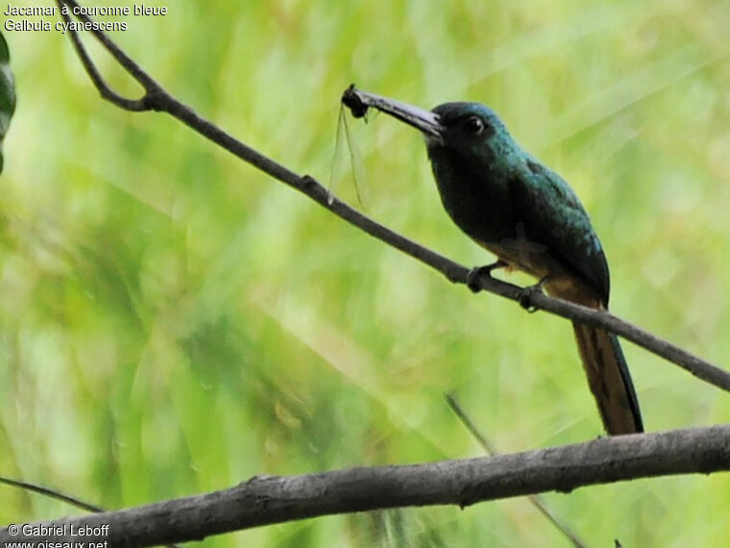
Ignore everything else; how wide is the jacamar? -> approximately 5.7cm
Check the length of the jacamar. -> approximately 19.0cm
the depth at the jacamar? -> approximately 73.0cm
